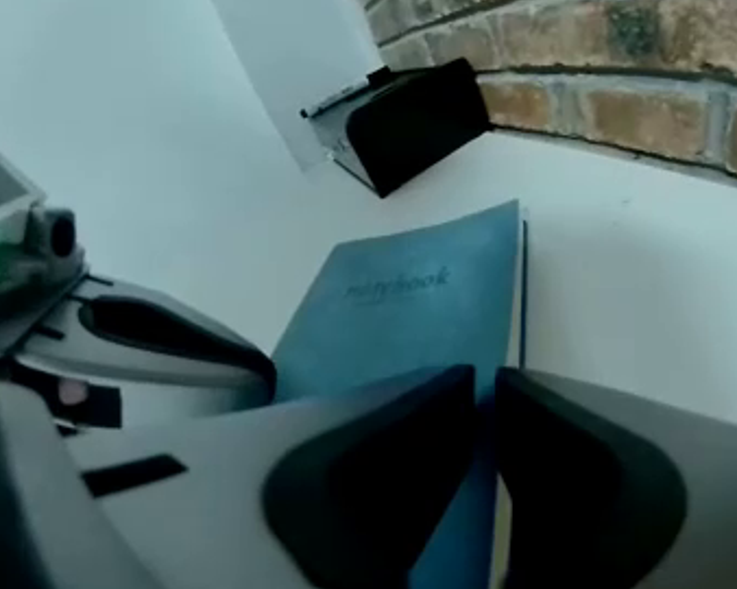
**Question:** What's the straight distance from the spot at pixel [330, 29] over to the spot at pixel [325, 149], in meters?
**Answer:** I'd say 0.181 meters.

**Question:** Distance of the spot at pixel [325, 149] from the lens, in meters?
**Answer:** It's roughly 0.484 meters from the lens.

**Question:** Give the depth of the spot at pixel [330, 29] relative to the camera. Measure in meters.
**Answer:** About 0.406 meters.

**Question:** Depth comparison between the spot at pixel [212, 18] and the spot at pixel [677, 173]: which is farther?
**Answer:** It's the spot at pixel [212, 18].

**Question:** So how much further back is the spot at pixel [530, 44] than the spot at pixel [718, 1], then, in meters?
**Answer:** Looks like 0.126 meters.

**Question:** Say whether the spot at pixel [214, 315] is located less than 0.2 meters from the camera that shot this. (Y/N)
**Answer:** N

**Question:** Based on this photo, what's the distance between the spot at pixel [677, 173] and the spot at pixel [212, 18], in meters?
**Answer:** 0.578 meters

